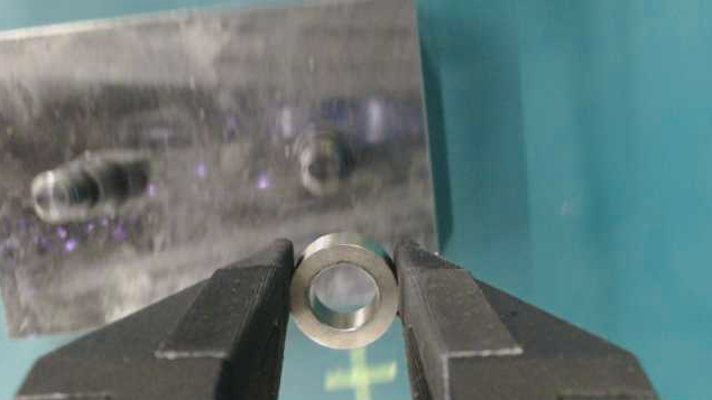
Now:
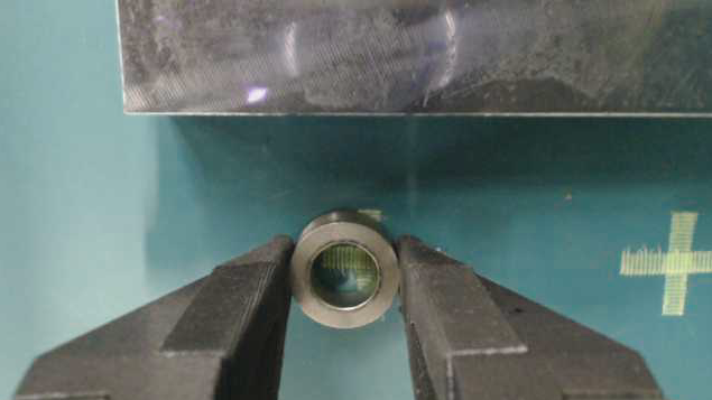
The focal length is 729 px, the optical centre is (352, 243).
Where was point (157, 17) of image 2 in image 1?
[20, 288]
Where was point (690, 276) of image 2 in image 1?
[370, 386]
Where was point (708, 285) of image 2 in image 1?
[381, 389]
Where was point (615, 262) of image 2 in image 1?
[321, 382]
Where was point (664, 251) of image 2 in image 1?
[350, 372]
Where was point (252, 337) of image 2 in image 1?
on the gripper
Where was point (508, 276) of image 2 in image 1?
hidden
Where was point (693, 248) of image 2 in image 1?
[366, 368]
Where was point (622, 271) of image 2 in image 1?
[327, 387]
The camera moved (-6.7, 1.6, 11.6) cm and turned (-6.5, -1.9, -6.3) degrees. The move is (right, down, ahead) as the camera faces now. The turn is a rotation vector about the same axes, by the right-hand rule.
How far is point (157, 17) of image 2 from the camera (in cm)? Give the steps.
Same point in image 1: (20, 288)
Lens distortion: small
Corrected for the turn = (20, 288) rotated by (6.5, 1.9, 6.3) degrees = (50, 170)
Disparity in y = 170 - 17 = 153 px
Pixels from centre = 170 - 243 = -73 px
Depth = (focal length · move down - pixels from centre · move ahead) / disparity = (729 · 1.6 - (-73) · 11.6) / 153 = (1166.4 - (-846.8)) / 153 = 2013.2 / 153 = 13.2 cm
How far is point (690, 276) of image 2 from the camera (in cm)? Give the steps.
Same point in image 1: (370, 386)
Lens distortion: small
Corrected for the turn = (370, 386) rotated by (6.5, 1.9, 6.3) degrees = (383, 304)
Disparity in x = 383 - 690 = -307 px
Pixels from centre = 383 - 352 = 31 px
Depth = (focal length · move right - pixels from centre · move ahead) / disparity = (729 · (-6.7) - 31 · 11.6) / (-307) = (-4884.3 - 359.6) / (-307) = -5243.9 / (-307) = 17.1 cm
